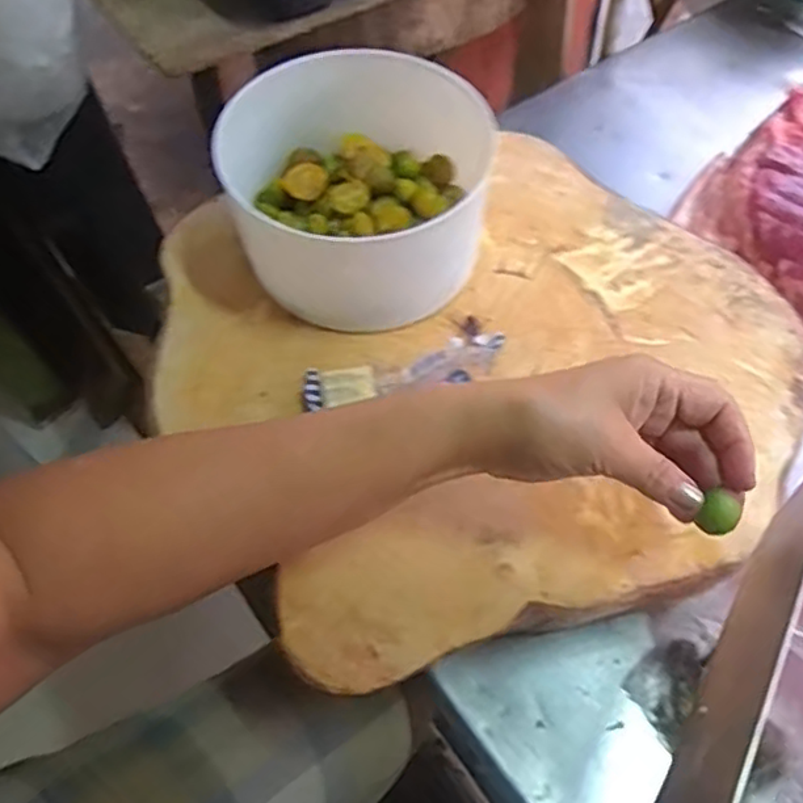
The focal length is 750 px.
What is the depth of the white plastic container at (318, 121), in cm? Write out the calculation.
Opposite edges: (210, 146), (497, 146)
Real size ~ 19.0 cm
Size in pixels = 497 - 210 = 287 px
Distance = focal length * real size / size in pixels = 750 * 19.0 / 287 = 49.7 cm
